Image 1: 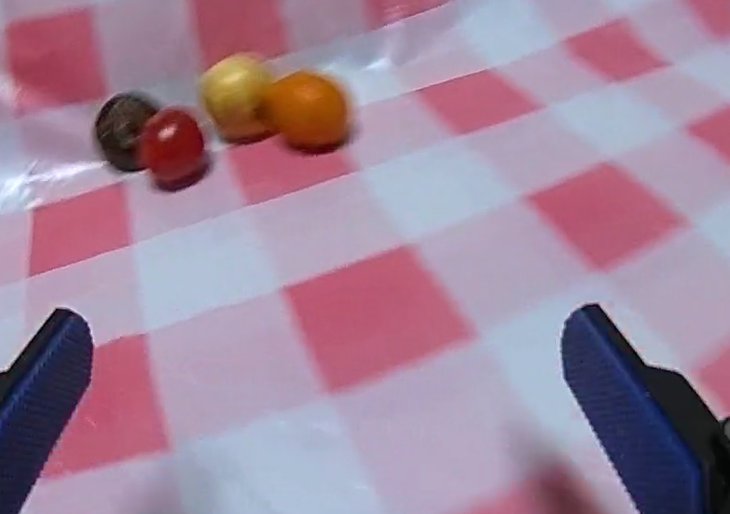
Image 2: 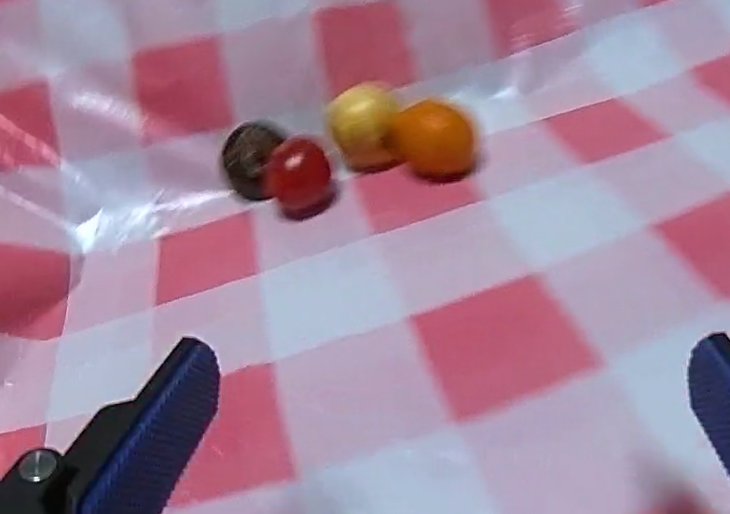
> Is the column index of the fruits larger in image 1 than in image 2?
no
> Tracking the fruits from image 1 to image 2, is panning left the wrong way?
yes
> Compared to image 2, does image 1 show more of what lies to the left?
no
